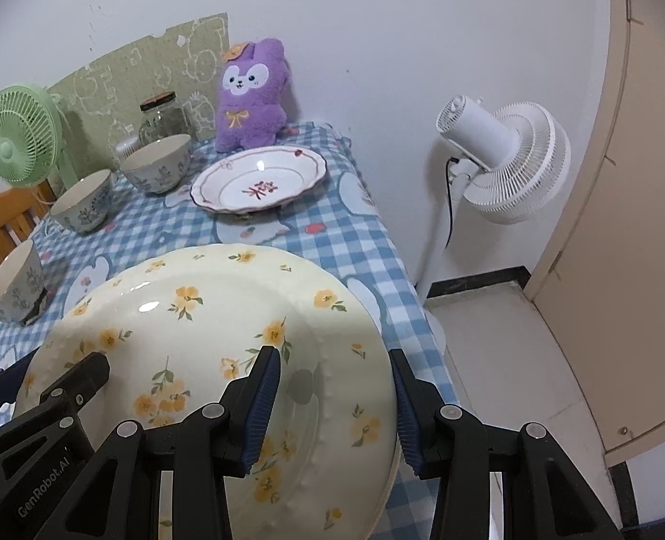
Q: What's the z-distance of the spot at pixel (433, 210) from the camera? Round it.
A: 32 in
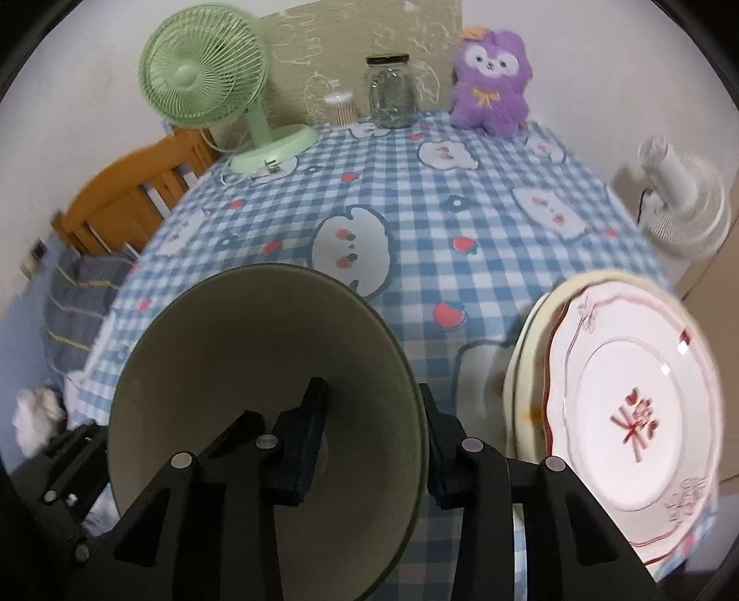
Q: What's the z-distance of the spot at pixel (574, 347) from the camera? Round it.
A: 5 in
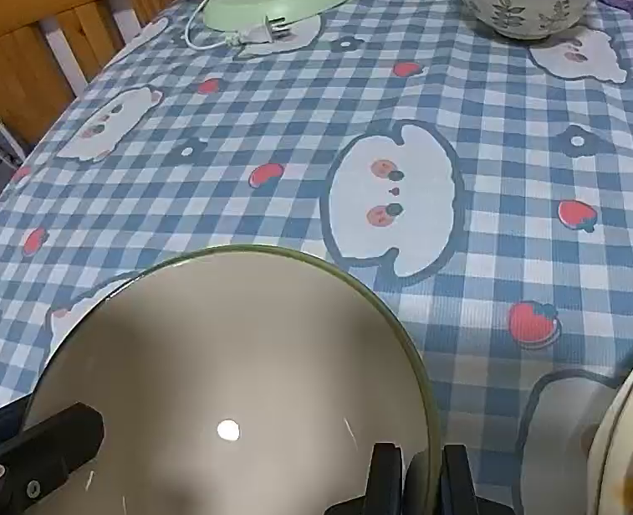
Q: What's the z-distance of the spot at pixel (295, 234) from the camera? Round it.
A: 11 in
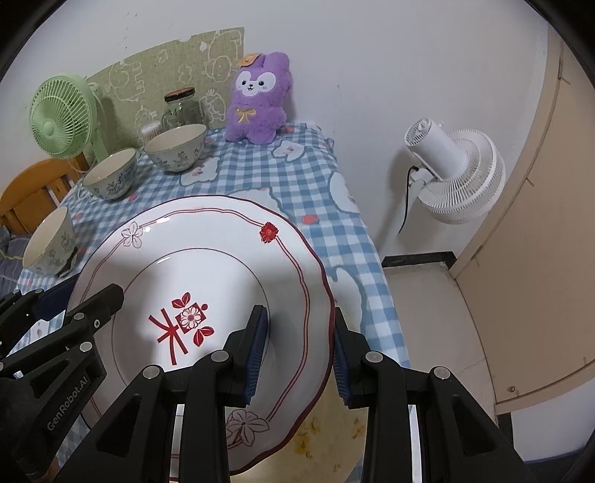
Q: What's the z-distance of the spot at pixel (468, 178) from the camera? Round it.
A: 16 in
